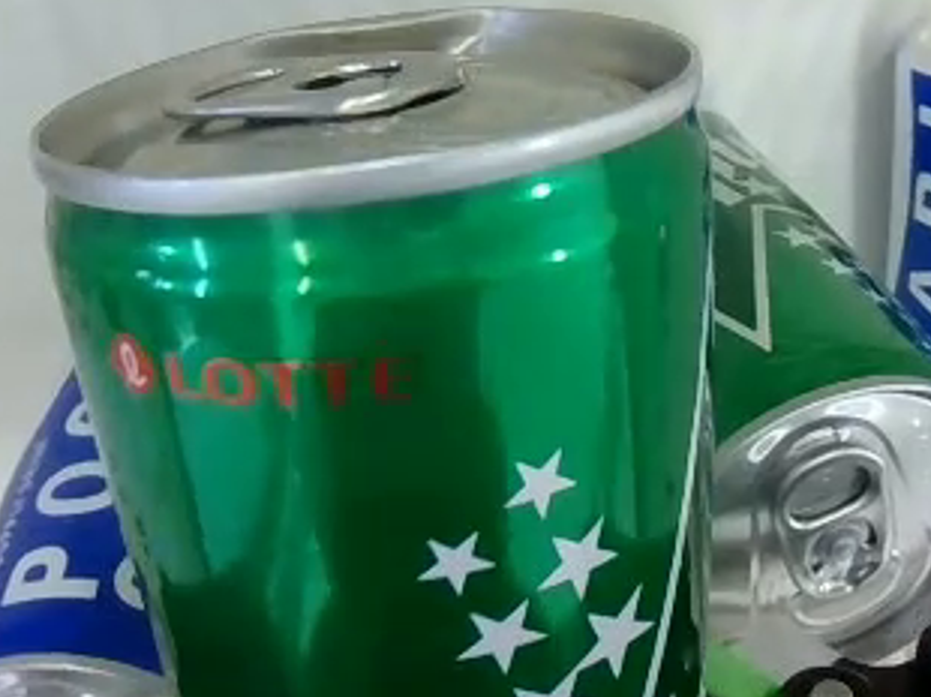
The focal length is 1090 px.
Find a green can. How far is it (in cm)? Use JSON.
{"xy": [382, 265], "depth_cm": 7.6}
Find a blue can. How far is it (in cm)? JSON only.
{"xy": [49, 659], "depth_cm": 14.0}
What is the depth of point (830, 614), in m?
0.134
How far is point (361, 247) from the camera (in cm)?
7.5
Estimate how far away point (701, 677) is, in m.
0.108
